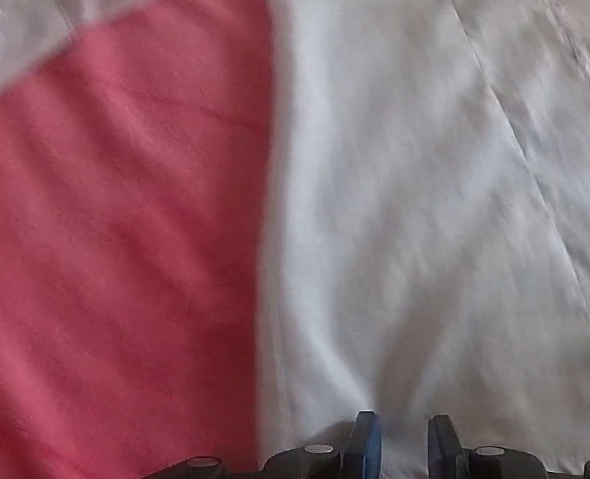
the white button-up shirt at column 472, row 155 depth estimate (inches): 8
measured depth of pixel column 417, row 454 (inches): 5
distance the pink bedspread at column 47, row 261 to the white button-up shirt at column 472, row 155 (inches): 6
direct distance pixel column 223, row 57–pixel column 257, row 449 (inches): 5
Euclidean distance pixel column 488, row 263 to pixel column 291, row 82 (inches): 4
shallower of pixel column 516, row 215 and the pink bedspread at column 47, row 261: pink bedspread at column 47, row 261
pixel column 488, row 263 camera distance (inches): 7
